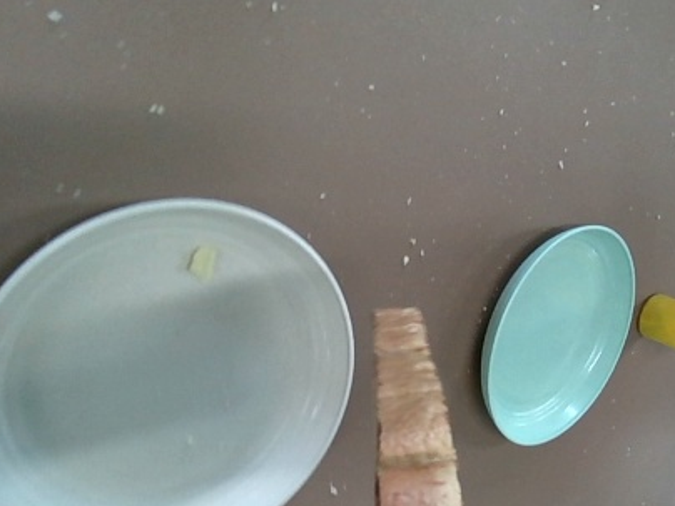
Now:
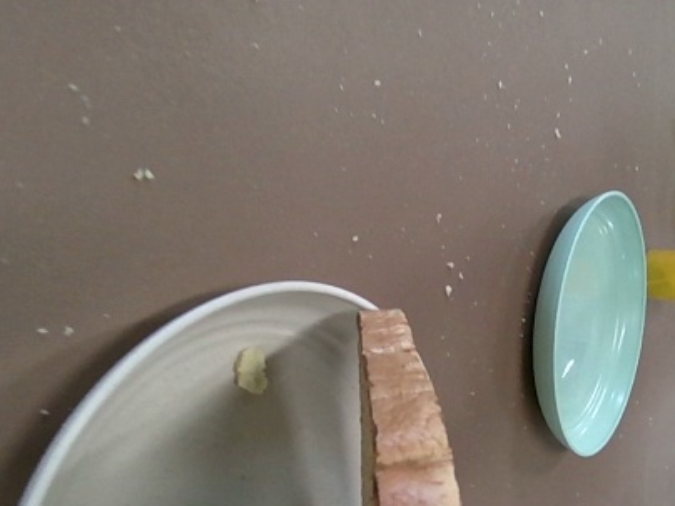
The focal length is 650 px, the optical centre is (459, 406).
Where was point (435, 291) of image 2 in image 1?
[392, 257]
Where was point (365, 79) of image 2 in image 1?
[360, 82]
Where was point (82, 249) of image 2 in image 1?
[100, 146]
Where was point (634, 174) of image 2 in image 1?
[654, 221]
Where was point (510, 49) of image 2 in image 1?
[520, 85]
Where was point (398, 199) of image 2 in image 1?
[371, 177]
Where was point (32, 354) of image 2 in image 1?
[49, 202]
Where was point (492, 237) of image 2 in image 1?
[463, 232]
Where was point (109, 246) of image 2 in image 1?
[120, 149]
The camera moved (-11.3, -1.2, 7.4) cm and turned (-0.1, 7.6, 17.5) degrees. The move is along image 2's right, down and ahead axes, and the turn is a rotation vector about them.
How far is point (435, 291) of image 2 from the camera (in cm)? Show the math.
In image 1: (392, 257)
Lens distortion: small
Corrected for the turn = (392, 257) rotated by (0.1, -7.6, -17.5) degrees = (261, 293)
Parallax in x = 261 − 435 = -174 px
Pixels from centre = 261 − 459 = -198 px
Depth = (focal length × move right − pixels from centre × move ahead) / parallax = (650 × (-11.3) − (-198) × 7.4) / (-174) = (-7345 − (-1465.2)) / (-174) = -5879.8 / (-174) = 33.8 cm
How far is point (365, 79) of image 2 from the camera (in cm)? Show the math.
In image 1: (360, 82)
Lens distortion: small
Corrected for the turn = (360, 82) rotated by (0.1, -7.6, -17.5) degrees = (172, 128)
Parallax in x = 172 − 365 = -193 px
Pixels from centre = 172 − 459 = -287 px
Depth = (focal length × move right − pixels from centre × move ahead) / parallax = (650 × (-11.3) − (-287) × 7.4) / (-193) = (-7345 − (-2123.8)) / (-193) = -5221.2 / (-193) = 27.1 cm
